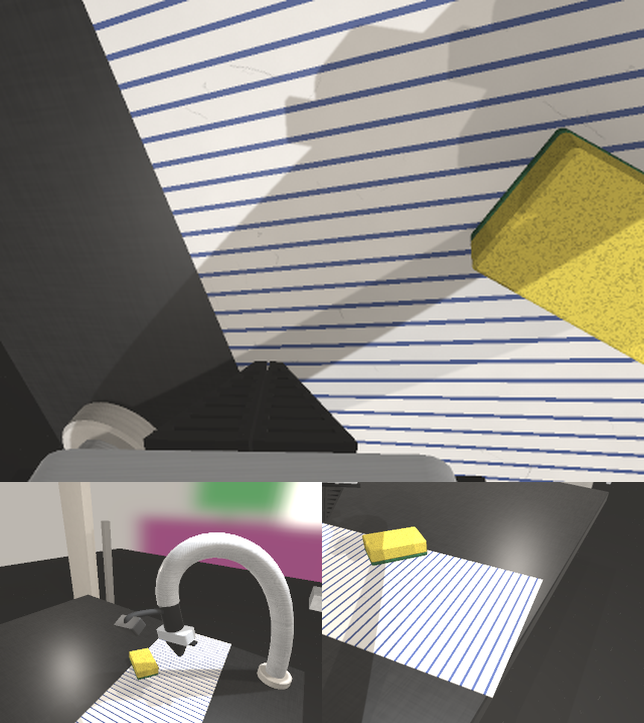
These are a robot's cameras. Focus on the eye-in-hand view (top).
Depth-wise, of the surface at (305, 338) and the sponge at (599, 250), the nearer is the sponge at (599, 250).
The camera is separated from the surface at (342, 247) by 25.2 centimeters.
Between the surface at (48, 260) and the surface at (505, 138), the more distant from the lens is the surface at (48, 260).
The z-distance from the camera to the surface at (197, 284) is 29.3 centimeters.
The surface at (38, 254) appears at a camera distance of 31.5 centimeters.
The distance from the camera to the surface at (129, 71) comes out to 23.1 centimeters.
